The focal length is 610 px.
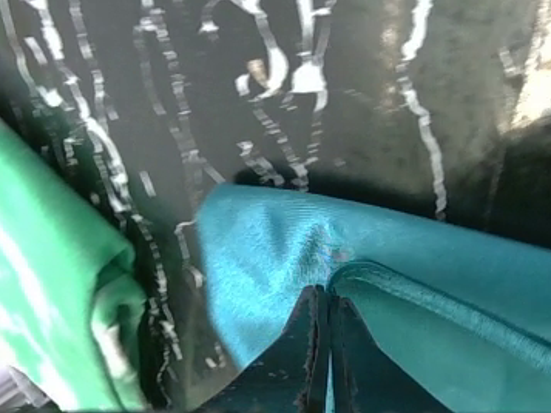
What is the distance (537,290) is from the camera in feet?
0.356

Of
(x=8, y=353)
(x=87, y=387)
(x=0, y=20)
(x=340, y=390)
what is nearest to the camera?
(x=340, y=390)

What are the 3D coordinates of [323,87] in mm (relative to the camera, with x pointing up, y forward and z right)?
(27, 135, 11)

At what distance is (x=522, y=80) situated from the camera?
0.099 meters

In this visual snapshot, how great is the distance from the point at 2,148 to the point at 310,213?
7.60 inches

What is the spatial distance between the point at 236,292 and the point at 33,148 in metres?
0.181

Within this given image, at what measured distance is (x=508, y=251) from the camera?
0.112m

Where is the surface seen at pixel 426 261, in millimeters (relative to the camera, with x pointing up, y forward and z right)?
(-12, 126, 32)

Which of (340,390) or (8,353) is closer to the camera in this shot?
(340,390)

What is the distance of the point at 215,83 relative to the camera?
0.166 metres

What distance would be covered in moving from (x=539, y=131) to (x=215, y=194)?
9.5cm

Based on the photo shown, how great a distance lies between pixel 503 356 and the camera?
126 mm

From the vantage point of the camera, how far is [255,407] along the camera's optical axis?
79mm

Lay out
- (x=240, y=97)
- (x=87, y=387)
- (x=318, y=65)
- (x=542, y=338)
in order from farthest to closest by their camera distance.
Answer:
(x=87, y=387)
(x=240, y=97)
(x=318, y=65)
(x=542, y=338)

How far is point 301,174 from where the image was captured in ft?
0.517

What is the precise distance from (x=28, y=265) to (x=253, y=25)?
23.4 centimetres

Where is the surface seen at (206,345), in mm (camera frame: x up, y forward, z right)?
(-62, 272, -31)

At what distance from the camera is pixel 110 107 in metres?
0.220

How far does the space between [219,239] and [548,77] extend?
9.9 cm

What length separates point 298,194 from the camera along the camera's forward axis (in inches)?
5.94

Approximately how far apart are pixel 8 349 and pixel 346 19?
435mm

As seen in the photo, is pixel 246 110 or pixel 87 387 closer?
pixel 246 110

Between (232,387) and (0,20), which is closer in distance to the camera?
(232,387)
